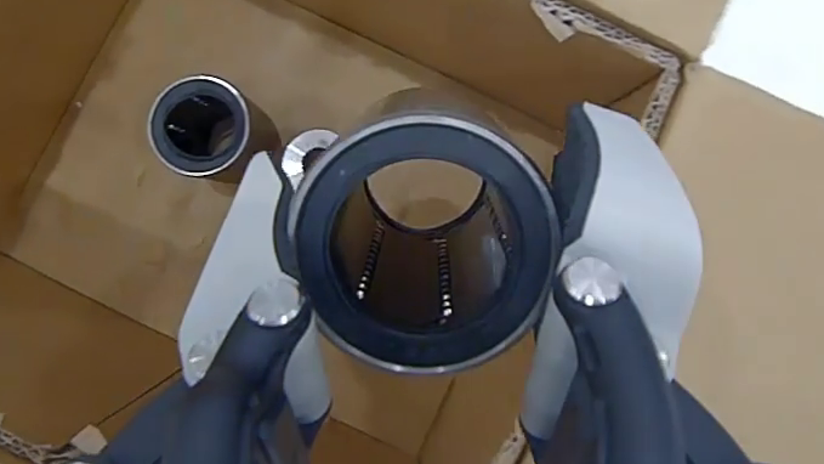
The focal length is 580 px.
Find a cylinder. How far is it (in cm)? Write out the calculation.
Pixel: (204, 128)
Opposite edges: (174, 169), (246, 97)
Apparent span = √((246 - 174)² + (169 - 97)²) = 102 px
Physical span ≈ 5.0 cm
Depth = focal length × physical span / apparent span = 580 × 5.0 / 102 = 28.4 cm
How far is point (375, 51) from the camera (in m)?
0.364
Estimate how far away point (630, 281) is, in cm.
8.7
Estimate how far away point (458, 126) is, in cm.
10.1
